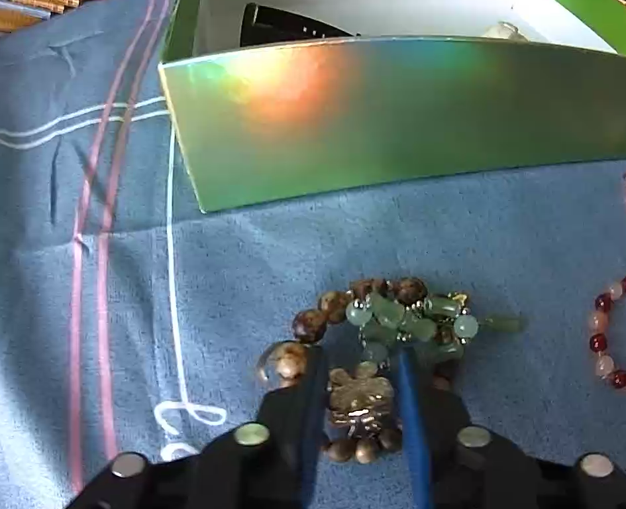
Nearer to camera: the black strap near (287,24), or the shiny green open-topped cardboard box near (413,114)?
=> the shiny green open-topped cardboard box
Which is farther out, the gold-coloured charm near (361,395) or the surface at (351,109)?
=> the surface at (351,109)
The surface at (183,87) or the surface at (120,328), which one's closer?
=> the surface at (183,87)
